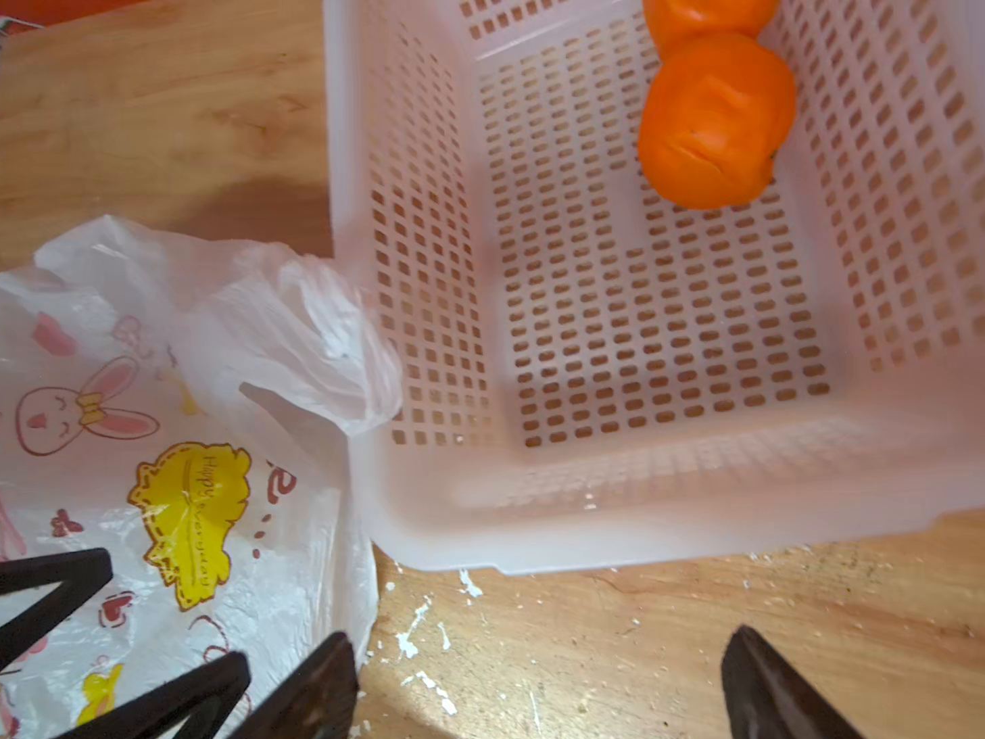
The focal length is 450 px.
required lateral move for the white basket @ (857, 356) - right
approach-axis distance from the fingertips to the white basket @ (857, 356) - 0.154 metres
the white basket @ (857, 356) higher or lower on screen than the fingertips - higher
